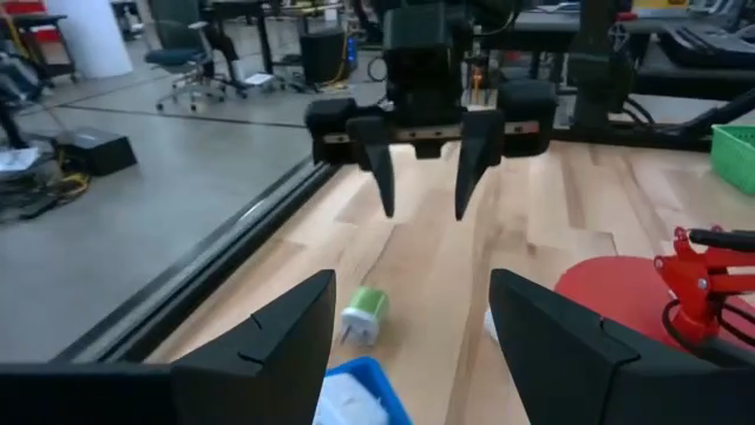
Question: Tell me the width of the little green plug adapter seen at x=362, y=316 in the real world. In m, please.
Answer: 0.03 m, roughly.

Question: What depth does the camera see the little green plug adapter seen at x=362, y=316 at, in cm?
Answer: 28 cm from the camera.

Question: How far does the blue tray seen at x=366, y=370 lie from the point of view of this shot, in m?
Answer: Its depth is about 0.21 m.

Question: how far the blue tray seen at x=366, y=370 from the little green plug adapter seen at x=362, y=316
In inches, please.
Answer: I get 3 in.

